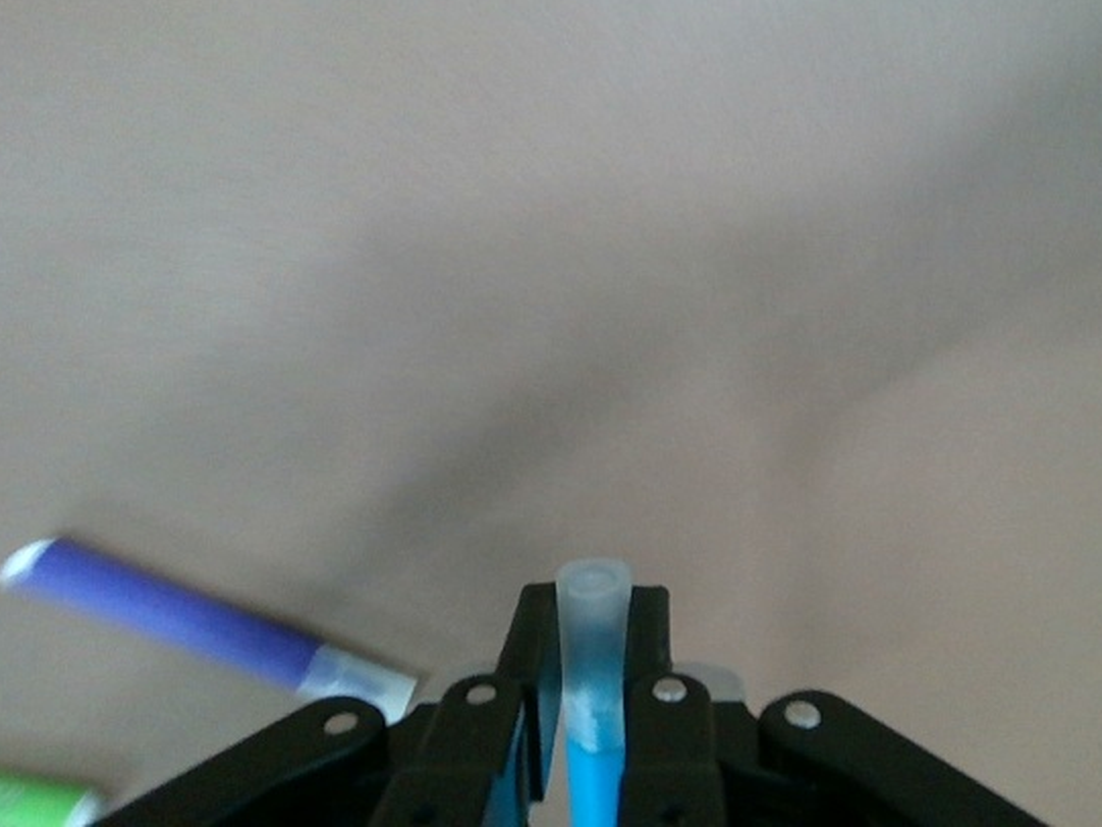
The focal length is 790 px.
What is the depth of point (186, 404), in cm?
23.6
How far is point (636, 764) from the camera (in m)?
0.09
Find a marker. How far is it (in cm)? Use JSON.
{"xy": [56, 571], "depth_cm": 24.9}
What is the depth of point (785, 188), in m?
0.21
